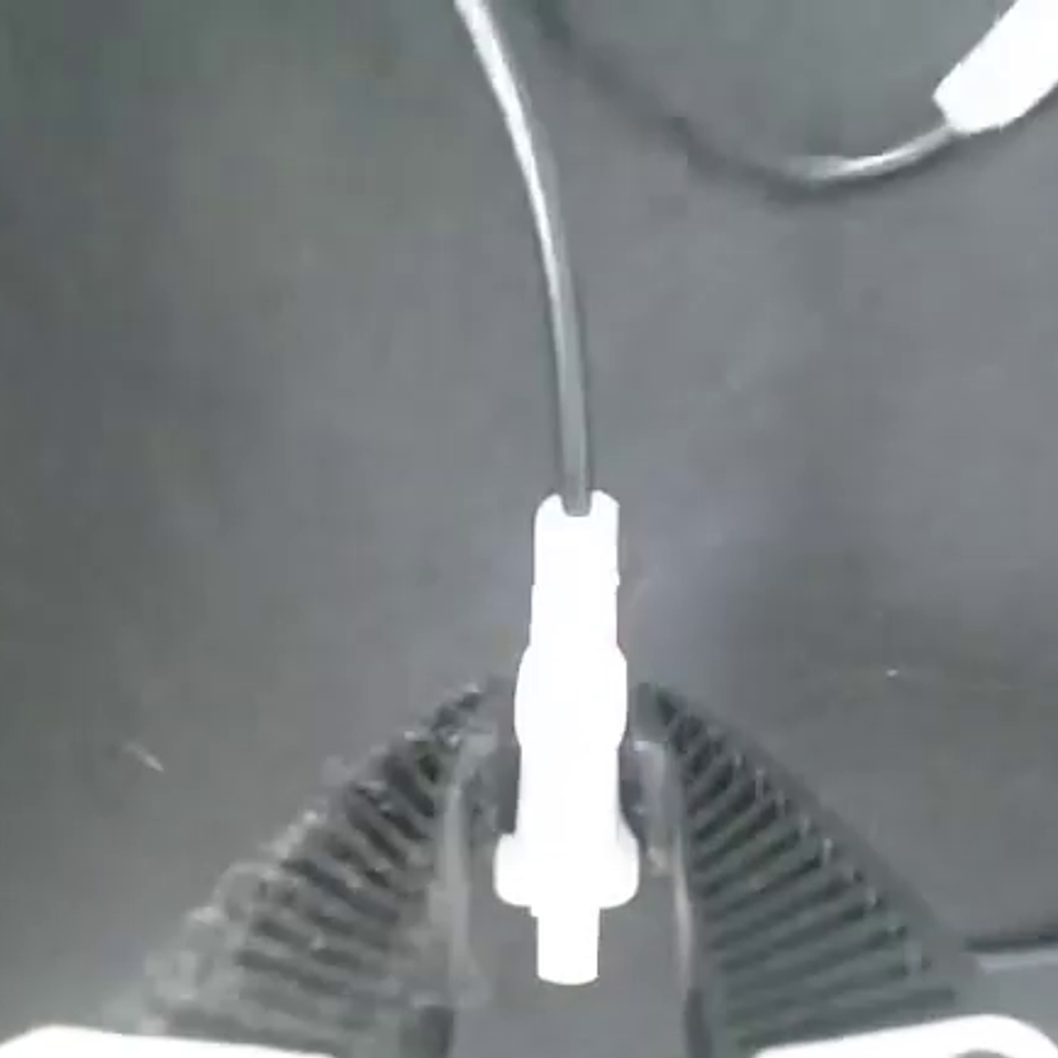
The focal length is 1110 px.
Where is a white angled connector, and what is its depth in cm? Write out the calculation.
Position in the image: (569, 854)
Opposite edges: (566, 515), (566, 983)
Apparent size = 983 − 515 = 468 px
True size ≈ 5.0 cm
Distance from the camera = focal length × true size ÷ apparent size = 1110 × 5.0 ÷ 468 = 11.9 cm
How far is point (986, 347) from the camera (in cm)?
14.9
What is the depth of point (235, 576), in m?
0.159
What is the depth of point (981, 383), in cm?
15.0
